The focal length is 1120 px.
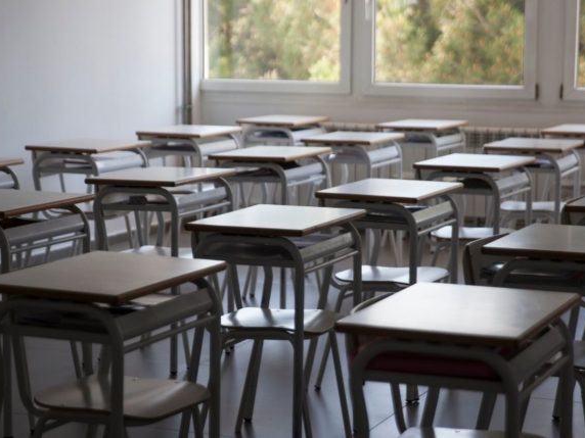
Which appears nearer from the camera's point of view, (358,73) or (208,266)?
(208,266)

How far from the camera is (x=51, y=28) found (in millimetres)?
7323

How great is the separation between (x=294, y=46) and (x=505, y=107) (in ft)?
5.97

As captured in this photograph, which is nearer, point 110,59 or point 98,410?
point 98,410

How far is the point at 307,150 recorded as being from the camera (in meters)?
6.07

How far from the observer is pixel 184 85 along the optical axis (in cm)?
903

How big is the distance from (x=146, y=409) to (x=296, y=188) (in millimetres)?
5396

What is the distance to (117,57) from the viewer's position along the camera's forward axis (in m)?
8.08

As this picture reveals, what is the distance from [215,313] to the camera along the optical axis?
2.90 metres

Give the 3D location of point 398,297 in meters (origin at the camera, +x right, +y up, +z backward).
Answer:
(0.24, -0.18, -2.49)

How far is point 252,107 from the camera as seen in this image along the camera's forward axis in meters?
9.08

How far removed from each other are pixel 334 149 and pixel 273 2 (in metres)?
2.50

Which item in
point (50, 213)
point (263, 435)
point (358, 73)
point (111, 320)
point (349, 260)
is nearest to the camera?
point (111, 320)

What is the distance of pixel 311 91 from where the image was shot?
349 inches

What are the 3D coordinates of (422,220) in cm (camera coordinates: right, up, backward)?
(50, 0, -424)

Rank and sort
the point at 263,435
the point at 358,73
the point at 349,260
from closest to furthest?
1. the point at 263,435
2. the point at 349,260
3. the point at 358,73

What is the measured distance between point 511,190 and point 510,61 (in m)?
2.88

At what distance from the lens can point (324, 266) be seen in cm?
372

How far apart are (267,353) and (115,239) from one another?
3298 millimetres

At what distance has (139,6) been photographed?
330 inches

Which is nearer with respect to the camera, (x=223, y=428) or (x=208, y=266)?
(x=208, y=266)

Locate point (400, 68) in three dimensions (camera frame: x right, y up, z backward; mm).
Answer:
(836, 1165, -8645)

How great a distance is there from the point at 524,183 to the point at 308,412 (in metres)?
2.39
